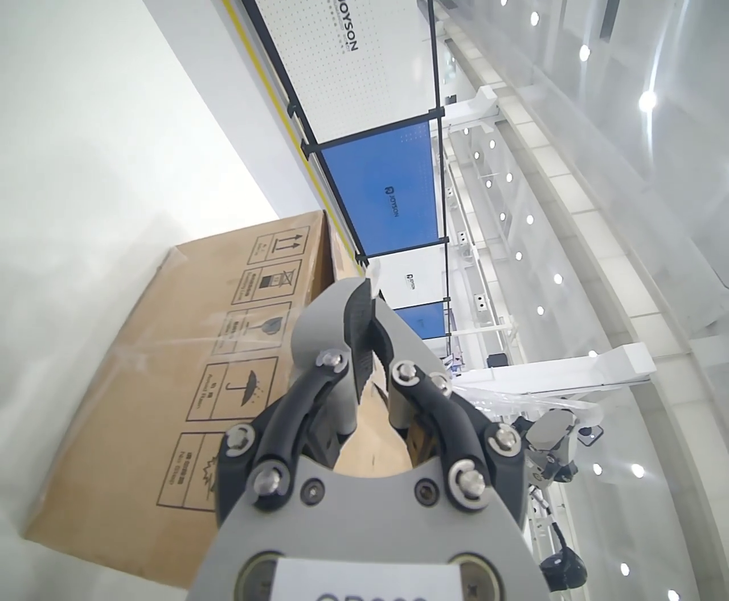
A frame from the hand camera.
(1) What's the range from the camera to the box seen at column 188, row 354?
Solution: 16.5 cm.
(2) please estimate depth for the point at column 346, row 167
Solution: 240.7 cm.
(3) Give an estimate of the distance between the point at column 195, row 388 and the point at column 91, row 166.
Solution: 19.8 cm.
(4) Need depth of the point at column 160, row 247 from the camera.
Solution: 24.6 cm.
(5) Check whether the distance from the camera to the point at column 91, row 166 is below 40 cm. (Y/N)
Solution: Y.
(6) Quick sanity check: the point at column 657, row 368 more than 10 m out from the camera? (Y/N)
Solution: N.
